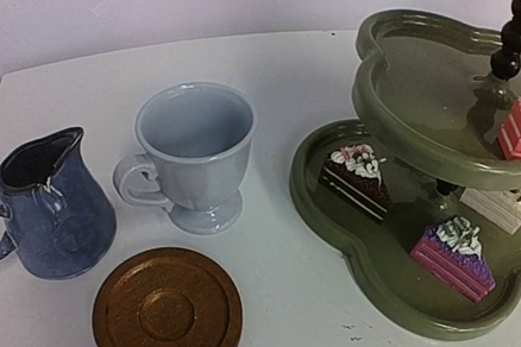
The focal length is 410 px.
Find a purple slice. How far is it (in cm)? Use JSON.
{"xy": [458, 257], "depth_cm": 29.9}
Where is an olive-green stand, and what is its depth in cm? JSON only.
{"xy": [388, 272], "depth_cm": 31.7}
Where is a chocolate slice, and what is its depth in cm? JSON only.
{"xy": [355, 176], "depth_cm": 34.3}
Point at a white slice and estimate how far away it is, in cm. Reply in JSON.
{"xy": [497, 209], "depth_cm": 35.4}
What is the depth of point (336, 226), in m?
0.331
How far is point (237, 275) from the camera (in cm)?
30.4
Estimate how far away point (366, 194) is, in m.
0.343
